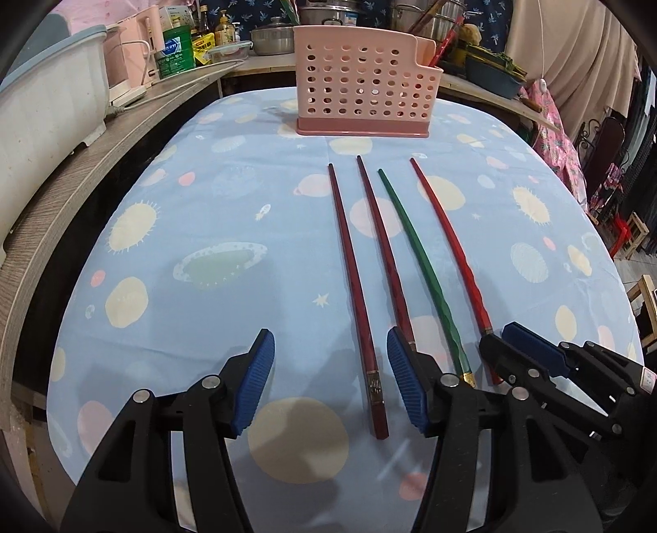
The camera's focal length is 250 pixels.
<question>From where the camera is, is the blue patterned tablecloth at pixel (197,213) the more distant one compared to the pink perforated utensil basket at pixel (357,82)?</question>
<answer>No.</answer>
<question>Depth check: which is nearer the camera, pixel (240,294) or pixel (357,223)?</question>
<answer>Pixel (240,294).</answer>
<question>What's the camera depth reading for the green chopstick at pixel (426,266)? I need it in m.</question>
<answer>0.174 metres.</answer>
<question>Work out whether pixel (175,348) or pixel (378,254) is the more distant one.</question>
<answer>Pixel (378,254).</answer>
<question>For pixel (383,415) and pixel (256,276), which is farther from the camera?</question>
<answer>Pixel (256,276).</answer>
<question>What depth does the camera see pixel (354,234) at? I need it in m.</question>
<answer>0.194 metres.</answer>
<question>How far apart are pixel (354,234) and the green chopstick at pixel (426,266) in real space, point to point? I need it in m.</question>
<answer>0.060 metres.</answer>
